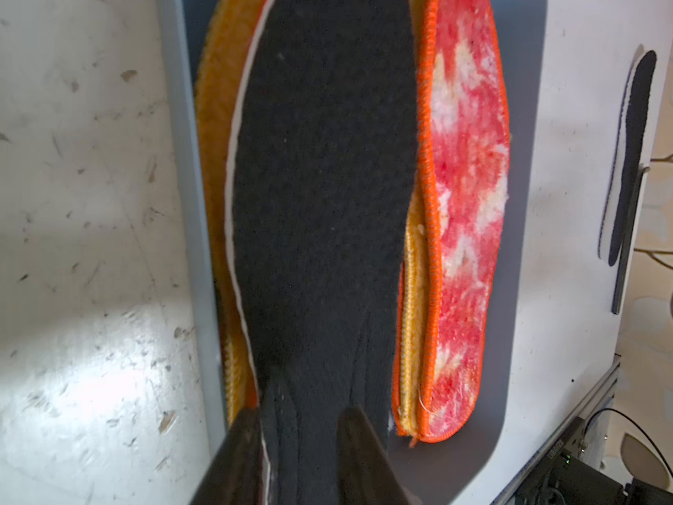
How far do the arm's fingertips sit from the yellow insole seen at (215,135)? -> approximately 3.2 inches
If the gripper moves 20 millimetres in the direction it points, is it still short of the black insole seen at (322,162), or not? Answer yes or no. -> yes
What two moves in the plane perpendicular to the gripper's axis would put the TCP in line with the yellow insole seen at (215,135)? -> 1.0 inches to the left, then 2.5 inches up
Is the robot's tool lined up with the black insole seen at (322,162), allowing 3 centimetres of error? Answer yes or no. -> no
